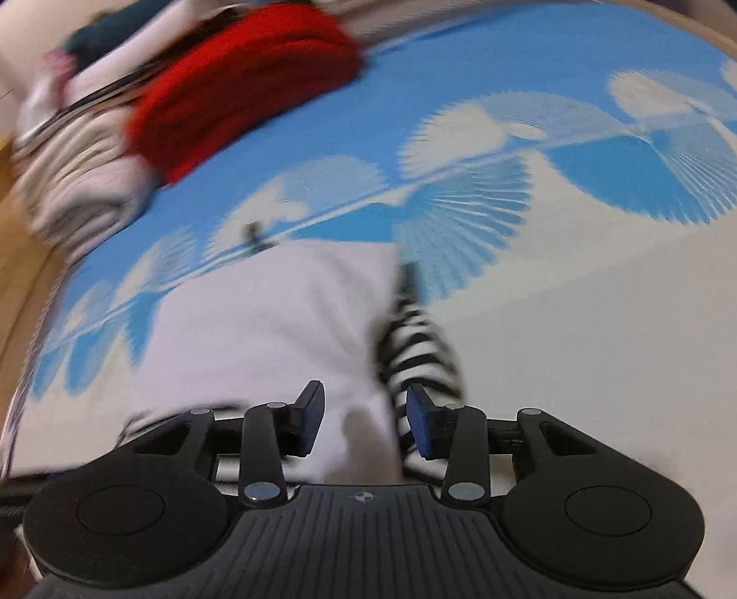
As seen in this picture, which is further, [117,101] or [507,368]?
[117,101]

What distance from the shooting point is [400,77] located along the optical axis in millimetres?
588

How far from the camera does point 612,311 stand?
0.21 metres

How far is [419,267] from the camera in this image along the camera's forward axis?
30.8cm

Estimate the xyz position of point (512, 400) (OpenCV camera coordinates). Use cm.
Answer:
(9.7, 6.7, 21.3)

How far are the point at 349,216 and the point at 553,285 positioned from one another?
9.32 inches

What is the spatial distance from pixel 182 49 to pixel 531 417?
0.94 meters

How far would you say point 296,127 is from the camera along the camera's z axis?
0.64m

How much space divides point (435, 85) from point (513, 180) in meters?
0.31

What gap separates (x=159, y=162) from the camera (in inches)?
27.75

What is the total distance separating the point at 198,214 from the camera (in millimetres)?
603

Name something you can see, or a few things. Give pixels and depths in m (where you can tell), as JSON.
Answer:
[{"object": "small garment", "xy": [271, 331]}, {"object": "striped sleeve", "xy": [416, 340]}, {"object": "bed cover", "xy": [576, 351], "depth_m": 0.211}]

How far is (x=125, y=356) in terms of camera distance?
455mm

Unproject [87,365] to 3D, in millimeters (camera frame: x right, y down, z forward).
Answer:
(-557, 127, 515)

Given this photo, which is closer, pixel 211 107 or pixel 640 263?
pixel 640 263

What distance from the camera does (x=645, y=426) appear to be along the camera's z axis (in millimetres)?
160

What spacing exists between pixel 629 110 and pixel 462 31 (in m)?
0.56

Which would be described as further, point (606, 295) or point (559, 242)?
point (559, 242)
